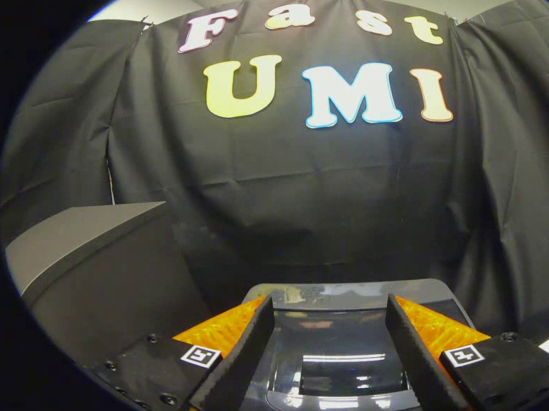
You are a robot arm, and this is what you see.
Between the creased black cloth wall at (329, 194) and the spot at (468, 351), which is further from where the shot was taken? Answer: the creased black cloth wall at (329, 194)
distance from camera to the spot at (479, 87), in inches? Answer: roughly 21.7in
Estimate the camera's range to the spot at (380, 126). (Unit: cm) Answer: roughly 73.2cm
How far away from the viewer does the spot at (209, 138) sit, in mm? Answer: roughly 850mm
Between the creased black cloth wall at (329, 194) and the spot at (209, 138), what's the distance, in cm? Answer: roughly 52.7cm
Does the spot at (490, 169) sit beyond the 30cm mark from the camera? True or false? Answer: true
